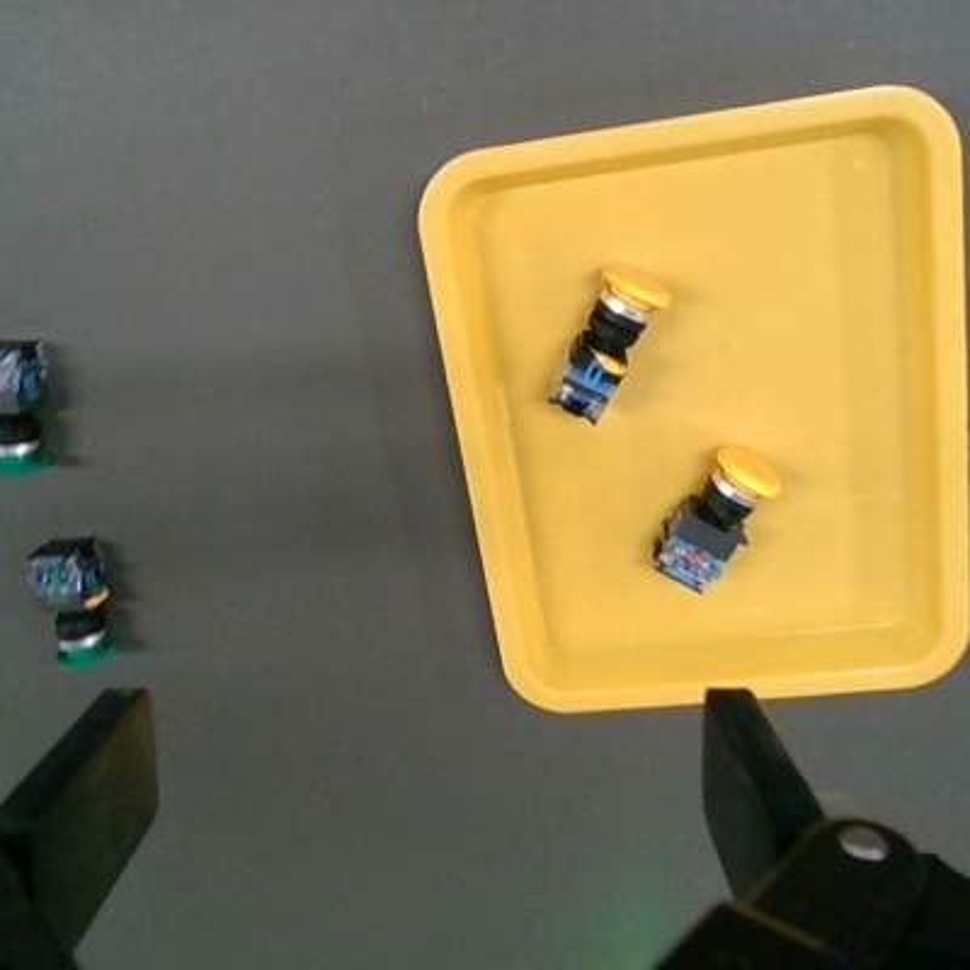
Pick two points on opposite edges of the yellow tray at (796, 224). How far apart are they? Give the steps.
Physical size ≈ 26.3 cm
Opposite edges: (457, 425), (964, 380)
Size in pixels = √((964 − 457)² + (425 − 380)²) = 509 px
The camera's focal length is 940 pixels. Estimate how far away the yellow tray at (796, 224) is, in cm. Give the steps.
Distance from the camera = focal length × physical size / size in pixels = 940 × 26.3 / 509 = 48.6 cm
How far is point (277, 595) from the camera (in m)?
0.59
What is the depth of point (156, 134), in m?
0.51
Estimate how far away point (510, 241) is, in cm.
50.0
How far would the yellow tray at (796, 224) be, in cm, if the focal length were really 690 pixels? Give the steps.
Distance from the camera = focal length × physical size / size in pixels = 690 × 26.3 / 509 = 35.7 cm
